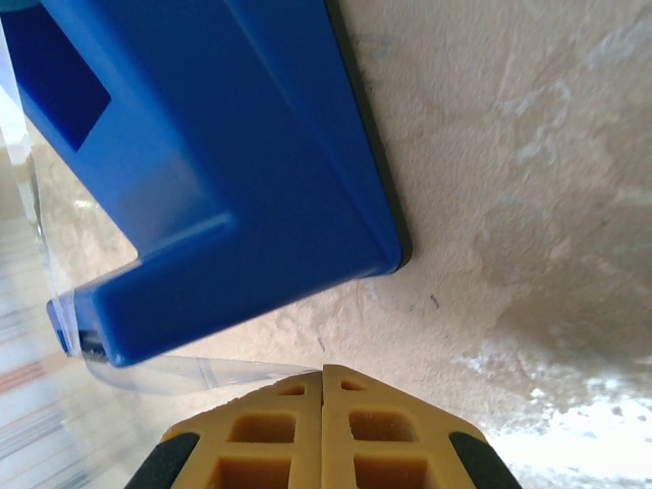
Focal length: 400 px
If I drew a straight line from point [325, 442] to point [440, 151], how long would it be? I need it in metres.
Answer: 0.062
Which is the more distant of point [65, 235] and point [505, 62]?
Answer: point [65, 235]
Is point [196, 183] more distant from the camera than 0.04 meters? Return a boolean.
Answer: true
Tell me the distance from the viewpoint to point [325, 442]. I need it in metres.
Answer: 0.061
So how far is point [552, 99] from point [557, 145]? I need it in metres.
Answer: 0.008
Find the distance between point [557, 145] and the camera. I need it in metres.
Answer: 0.071
